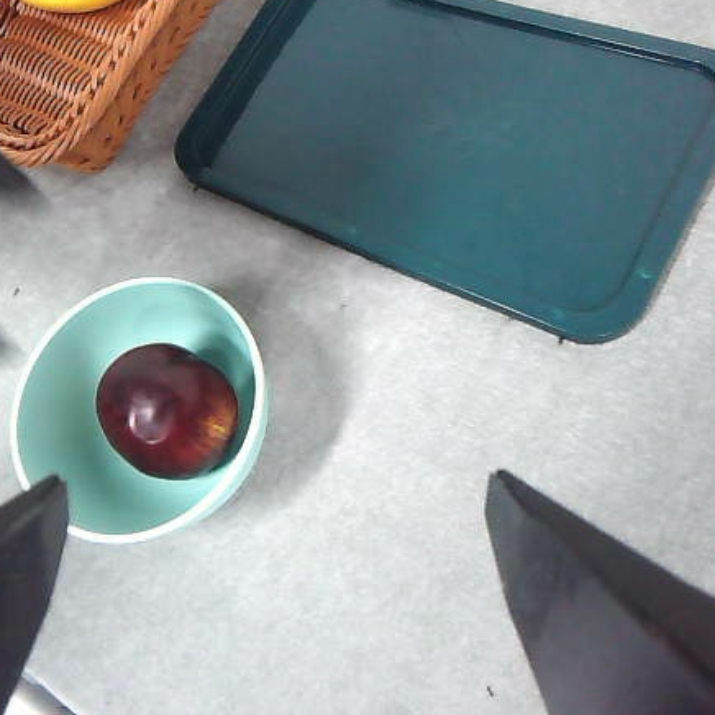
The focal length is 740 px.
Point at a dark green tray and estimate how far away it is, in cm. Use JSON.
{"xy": [468, 141], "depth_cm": 38.4}
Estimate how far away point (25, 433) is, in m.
0.350
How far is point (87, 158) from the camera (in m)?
0.431
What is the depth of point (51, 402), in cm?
36.2
